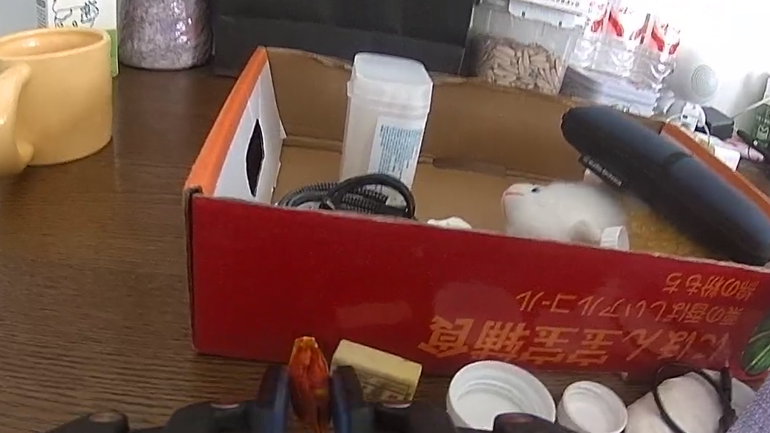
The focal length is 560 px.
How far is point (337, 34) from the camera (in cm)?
53.6
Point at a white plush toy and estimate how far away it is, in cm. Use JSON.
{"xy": [557, 211], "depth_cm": 25.8}
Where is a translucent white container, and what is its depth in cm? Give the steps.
Position in the image: (387, 90)
Edges: (346, 115), (425, 123)
Size in the image = √((425 − 346)² + (123 − 115)²) = 79 px
Real size ≈ 4.3 cm
Depth = focal length × real size / size in the image = 560 × 4.3 / 79 = 30.5 cm
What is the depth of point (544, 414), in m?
0.186
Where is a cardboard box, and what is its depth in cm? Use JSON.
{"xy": [436, 298], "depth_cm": 19.3}
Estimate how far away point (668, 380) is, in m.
0.210
